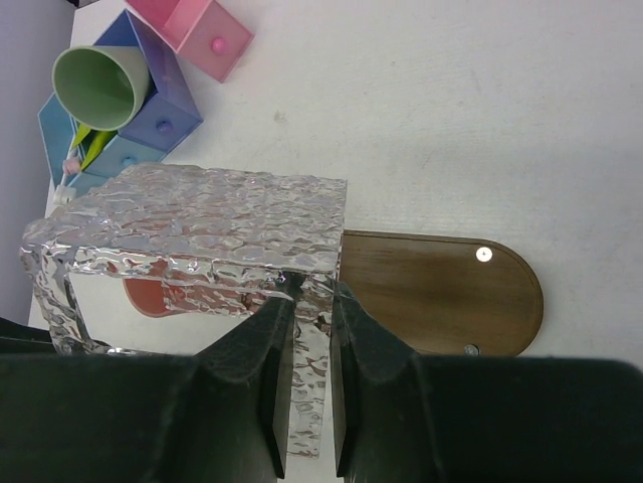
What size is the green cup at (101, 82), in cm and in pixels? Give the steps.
True size ≈ 8.8 cm
Endpoints: (101, 46), (101, 130)
Size in the image = 130 − 46 = 84 px
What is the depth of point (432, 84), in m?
0.378
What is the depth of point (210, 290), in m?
0.126
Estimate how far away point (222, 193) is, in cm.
16.8
